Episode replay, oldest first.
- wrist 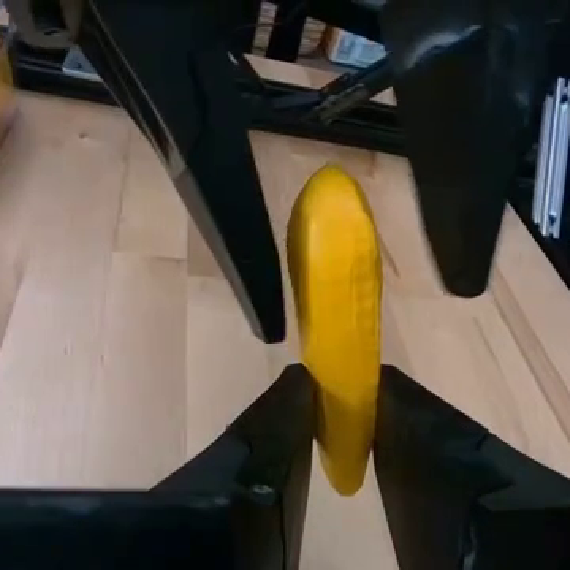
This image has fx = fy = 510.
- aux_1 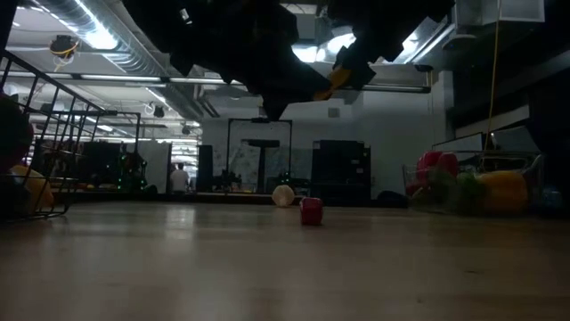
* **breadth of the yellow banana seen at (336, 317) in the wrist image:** 1.6 cm.
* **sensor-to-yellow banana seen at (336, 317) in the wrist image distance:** 9.6 cm.
